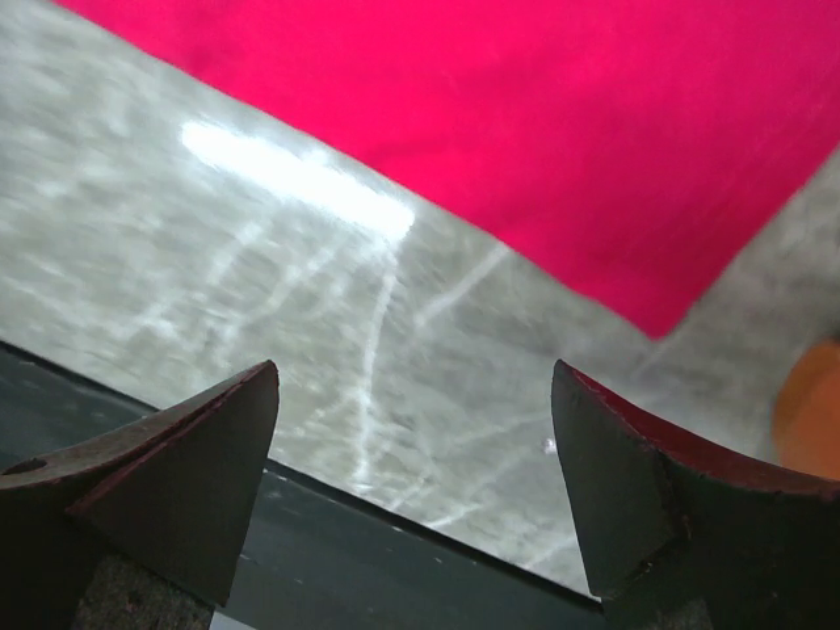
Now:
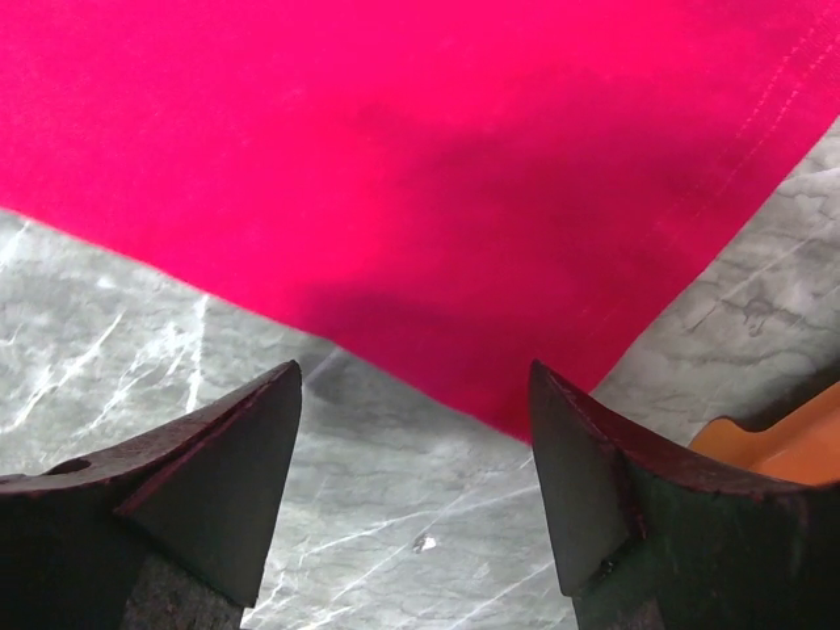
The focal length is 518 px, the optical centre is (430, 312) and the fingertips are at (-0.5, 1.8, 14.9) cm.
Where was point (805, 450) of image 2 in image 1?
out of view
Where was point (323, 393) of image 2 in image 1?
[478, 294]
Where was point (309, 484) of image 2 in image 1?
[460, 377]
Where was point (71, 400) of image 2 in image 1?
[308, 292]
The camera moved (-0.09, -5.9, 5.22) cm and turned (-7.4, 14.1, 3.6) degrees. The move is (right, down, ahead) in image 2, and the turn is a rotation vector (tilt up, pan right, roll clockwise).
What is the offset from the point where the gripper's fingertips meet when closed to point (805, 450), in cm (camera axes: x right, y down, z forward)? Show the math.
Match in image 1: out of view, so can't triangulate
Estimated depth ≈ 14.0 cm
Right of the camera ≈ 10.3 cm
Down from the camera ≈ 3.8 cm
Offset = (right, down, depth) - fingertips = (10.3, 3.8, 14.0) - (-0.5, 1.8, 14.9) = (10.8, 2.0, -0.9) cm
Would the fingertips close on that exact spot? no
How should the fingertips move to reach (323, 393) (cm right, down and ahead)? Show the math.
Match in image 1: (478, 294)
Lens distortion: small
Corrected for the turn = (478, 294) rotated by (7.4, -14.1, -3.6) degrees = (346, 227)
Disparity in y = 227 - 393 = -166 px
Pixels from centre = 227 - 312 = -85 px
Depth = (focal length * move down - pixels from centre * move ahead) / disparity = (518 * (-5.9) - (-85) * 5.22) / (-166) = (-3056.2 - (-443.7)) / (-166) = -2612.5 / (-166) = 15.7 cm
Right of the camera = (x - centre x) * depth / focal length = (323 - 430) * 15.7 / 518 = -3.2 cm
Down from the camera = (y - centre y) * depth / focal length = (393 - 312) * 15.7 / 518 = 2.5 cm
Offset = (right, down, depth) - fingertips = (-3.2, 2.5, 15.7) - (-0.5, 1.8, 14.9) = (-2.7, 0.7, 0.8) cm
Would the fingertips close on that exact spot? maybe
